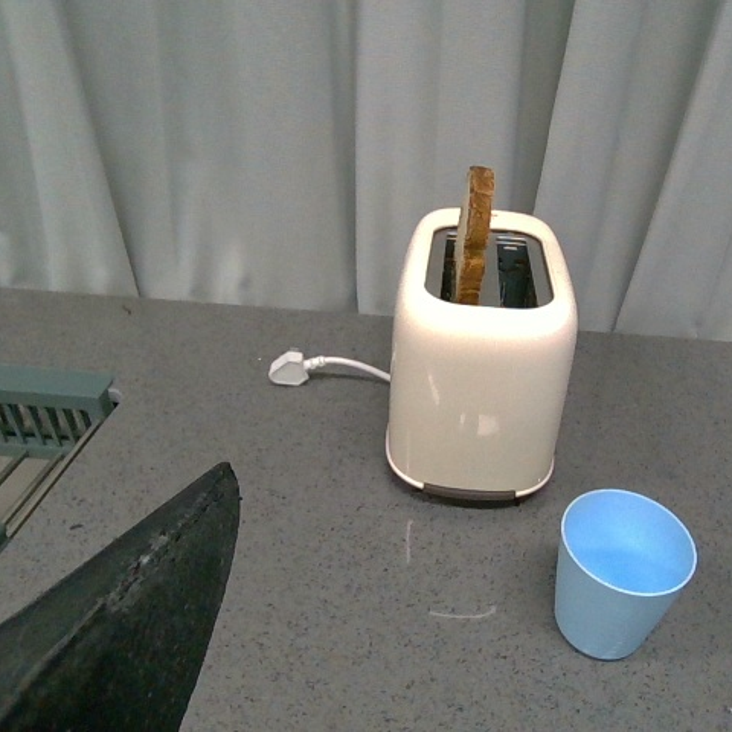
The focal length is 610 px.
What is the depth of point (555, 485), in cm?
50.3
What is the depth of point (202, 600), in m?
0.086
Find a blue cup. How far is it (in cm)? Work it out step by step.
Location: (627, 555)
Opposite edges: (562, 632), (658, 504)
Apparent size = √((658 - 562)² + (632 - 504)²) = 160 px
Physical size ≈ 10.0 cm
Distance = focal length × physical size / apparent size = 610 × 10.0 / 160 = 38.1 cm
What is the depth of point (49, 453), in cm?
57.5
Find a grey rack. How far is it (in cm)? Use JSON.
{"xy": [17, 420], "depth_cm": 58.2}
